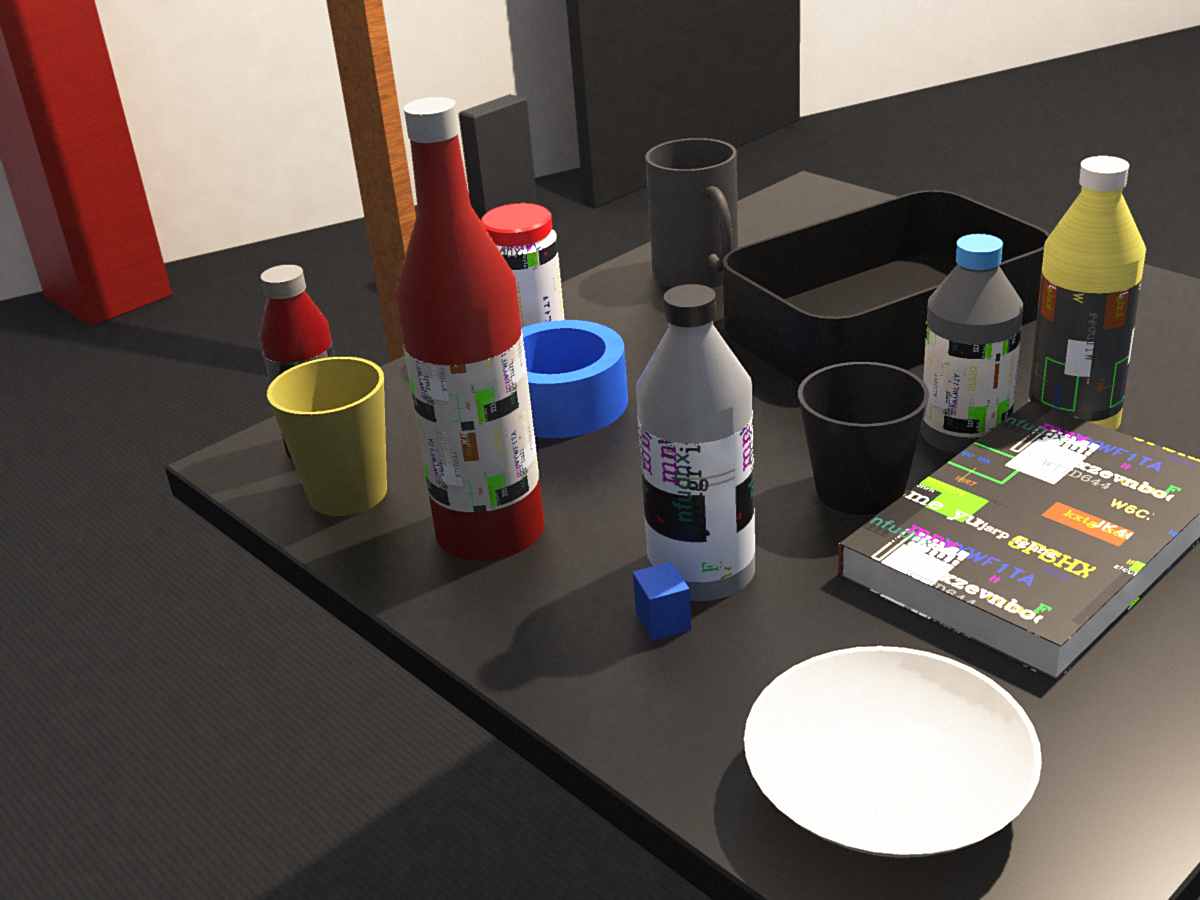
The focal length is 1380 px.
Prompt: Is the bottle at pixel (1089, 300) out past 60 cm from the camera?
A) No B) Yes
Response: B

Prompt: Measure the straight-line distance from the bowl at pixel (892, 751) to the cup at pixel (335, 437).
A) 42.8 cm B) 27.8 cm
Response: A

Prompt: Estimate the extra distance from the camera to the bin at pixel (863, 279) compared with the bowl at pixel (892, 751).
A) 49.6 cm B) 35.3 cm
Response: A

